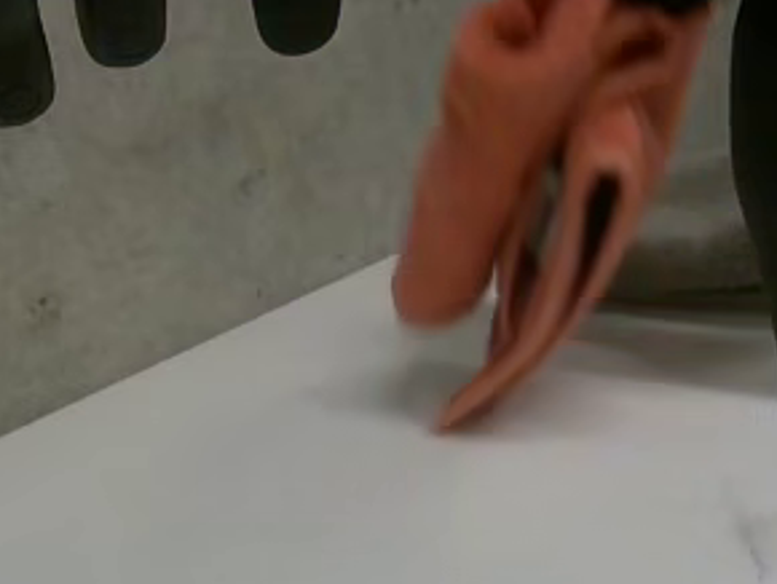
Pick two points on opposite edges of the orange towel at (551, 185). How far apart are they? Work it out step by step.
Real size ≈ 10.9 cm
Endpoints: (430, 151), (642, 211)
Size in pixels = √((642 − 430)² + (211 − 151)²) = 220 px
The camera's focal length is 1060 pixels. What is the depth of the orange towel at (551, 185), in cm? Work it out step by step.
Depth = focal length × real size ÷ size in pixels = 1060 × 10.9 ÷ 220 = 52.5 cm
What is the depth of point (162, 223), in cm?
80.2
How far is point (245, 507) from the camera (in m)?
0.543
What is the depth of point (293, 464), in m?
0.580
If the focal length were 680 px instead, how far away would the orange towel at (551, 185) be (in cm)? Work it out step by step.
Depth = focal length × real size ÷ size in pixels = 680 × 10.9 ÷ 220 = 33.7 cm
